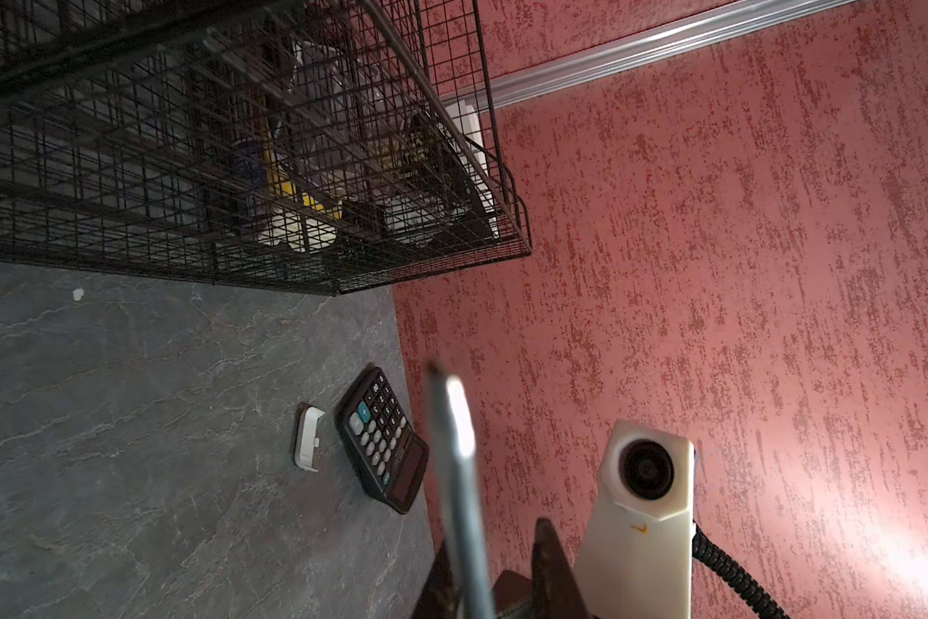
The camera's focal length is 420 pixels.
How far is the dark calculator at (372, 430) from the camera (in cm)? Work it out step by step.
True span ≈ 15.6 cm
Opposite edges: (349, 391), (414, 499)
Apparent span = sqrt((414 - 349)^2 + (499 - 391)^2) = 126 px
Distance = focal length * true span / apparent span = 420 * 15.6 / 126 = 52.0 cm
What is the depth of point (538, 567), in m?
0.077
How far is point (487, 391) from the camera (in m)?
0.729
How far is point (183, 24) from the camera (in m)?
0.095
